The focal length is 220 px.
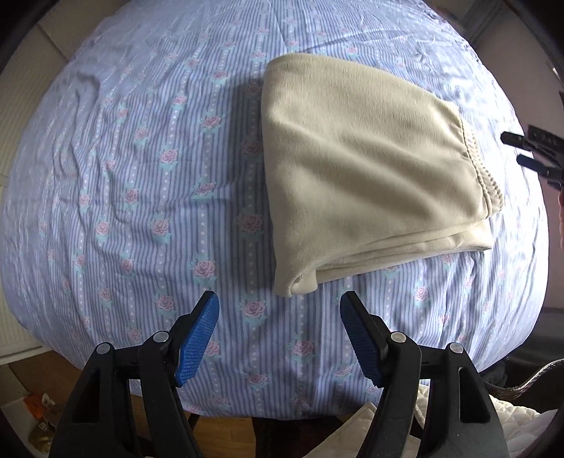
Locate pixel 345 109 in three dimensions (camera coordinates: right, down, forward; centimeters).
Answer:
(7.0, -13.7, 19.1)

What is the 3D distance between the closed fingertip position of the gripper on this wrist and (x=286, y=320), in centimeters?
9.2

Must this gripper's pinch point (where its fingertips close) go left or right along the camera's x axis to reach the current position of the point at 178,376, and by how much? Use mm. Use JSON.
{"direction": "left", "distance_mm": 34}

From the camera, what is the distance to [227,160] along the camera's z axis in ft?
0.717

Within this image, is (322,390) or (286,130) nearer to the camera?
(286,130)

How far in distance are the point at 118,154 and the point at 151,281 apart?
178 millimetres

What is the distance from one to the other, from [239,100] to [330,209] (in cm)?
17.9

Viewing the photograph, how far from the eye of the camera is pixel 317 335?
0.210 m

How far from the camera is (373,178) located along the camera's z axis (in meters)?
0.176

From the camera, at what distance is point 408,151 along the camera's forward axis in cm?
18.8

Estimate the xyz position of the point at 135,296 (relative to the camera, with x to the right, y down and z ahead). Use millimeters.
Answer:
(-171, 68, 211)

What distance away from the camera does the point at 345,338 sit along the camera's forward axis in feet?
0.700

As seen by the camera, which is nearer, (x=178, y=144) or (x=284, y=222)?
(x=284, y=222)

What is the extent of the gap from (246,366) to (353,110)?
0.977 feet

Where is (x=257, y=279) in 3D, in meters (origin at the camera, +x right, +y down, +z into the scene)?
(-0.022, 0.040, 0.214)

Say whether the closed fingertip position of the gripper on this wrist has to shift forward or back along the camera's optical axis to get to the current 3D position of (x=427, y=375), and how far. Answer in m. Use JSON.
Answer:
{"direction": "back", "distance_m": 0.074}

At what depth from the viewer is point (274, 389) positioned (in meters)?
0.207

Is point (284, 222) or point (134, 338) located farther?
point (134, 338)

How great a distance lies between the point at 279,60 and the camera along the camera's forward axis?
0.181 metres

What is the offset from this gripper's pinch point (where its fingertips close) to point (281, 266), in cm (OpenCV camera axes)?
(0.2, -1.4, 4.2)

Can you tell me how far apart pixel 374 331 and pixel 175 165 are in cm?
24.8

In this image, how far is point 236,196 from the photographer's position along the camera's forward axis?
214 mm

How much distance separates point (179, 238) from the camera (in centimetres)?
21.4

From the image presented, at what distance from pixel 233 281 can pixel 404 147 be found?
22.9cm

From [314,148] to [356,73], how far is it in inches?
4.76
